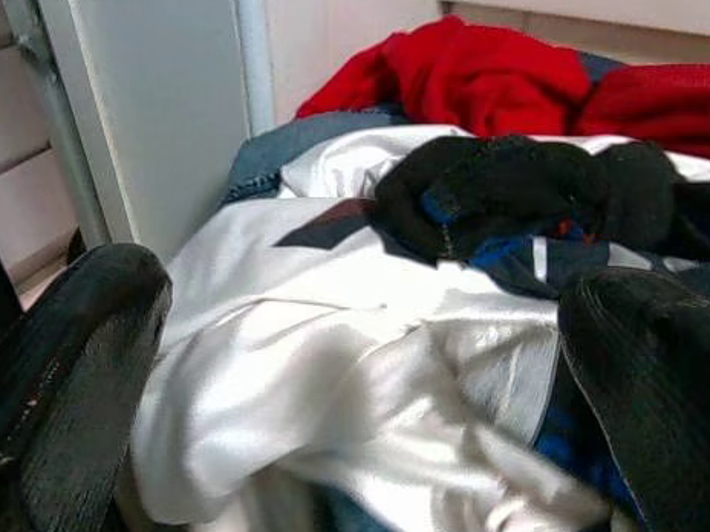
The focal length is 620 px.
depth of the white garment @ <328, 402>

~7.9 in

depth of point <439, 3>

~18.5 in

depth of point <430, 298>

~9.1 in

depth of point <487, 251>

~9.4 in

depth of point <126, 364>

~3.3 in

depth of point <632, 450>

~3.5 in

